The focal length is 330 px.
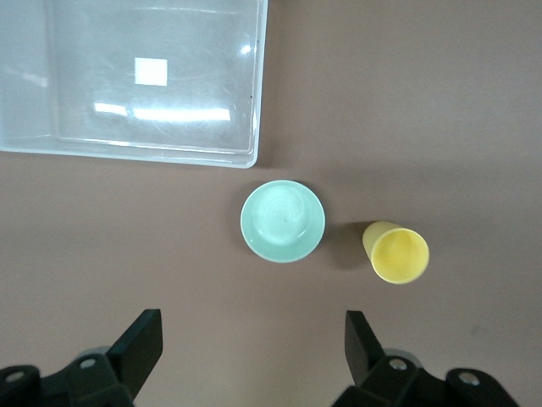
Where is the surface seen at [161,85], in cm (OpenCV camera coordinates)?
(-16.2, -17.5, 47.0)

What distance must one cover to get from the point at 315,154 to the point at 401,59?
0.18m

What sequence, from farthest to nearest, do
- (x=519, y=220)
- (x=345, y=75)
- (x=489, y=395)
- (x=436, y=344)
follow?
(x=436, y=344), (x=519, y=220), (x=345, y=75), (x=489, y=395)

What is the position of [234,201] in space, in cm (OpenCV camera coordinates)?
(-6.1, -0.9, 50.5)

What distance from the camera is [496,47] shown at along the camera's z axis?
1.508 ft

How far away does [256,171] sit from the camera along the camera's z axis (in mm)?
496

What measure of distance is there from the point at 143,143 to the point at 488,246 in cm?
55.9

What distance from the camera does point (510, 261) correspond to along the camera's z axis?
0.52 metres

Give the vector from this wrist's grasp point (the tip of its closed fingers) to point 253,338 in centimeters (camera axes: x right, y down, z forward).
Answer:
(-2.3, 16.0, 38.8)

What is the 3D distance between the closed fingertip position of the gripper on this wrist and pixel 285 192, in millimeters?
348

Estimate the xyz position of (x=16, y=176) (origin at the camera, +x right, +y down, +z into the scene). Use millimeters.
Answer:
(-392, -46, 496)

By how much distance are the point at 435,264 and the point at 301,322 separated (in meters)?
0.24

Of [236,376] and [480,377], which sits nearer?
[480,377]

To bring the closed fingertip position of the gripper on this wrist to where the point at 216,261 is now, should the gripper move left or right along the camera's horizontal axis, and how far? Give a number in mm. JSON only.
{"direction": "left", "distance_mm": 81}

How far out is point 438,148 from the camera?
48.8 centimetres

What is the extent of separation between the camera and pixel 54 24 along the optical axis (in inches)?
17.83

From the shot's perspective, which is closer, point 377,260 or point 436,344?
point 377,260

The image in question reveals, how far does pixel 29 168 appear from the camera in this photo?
49.4 cm

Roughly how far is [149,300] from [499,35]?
25.91 inches

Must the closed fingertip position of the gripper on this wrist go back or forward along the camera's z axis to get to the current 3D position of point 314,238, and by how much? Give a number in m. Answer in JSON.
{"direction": "forward", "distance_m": 0.331}

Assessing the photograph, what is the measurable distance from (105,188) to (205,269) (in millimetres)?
197

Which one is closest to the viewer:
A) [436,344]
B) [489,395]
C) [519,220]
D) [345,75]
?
[489,395]

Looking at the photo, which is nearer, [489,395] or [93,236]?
[489,395]

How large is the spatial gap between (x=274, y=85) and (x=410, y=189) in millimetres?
256

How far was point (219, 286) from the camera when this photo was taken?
1.749 ft

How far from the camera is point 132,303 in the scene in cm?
53.9

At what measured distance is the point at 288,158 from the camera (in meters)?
0.49
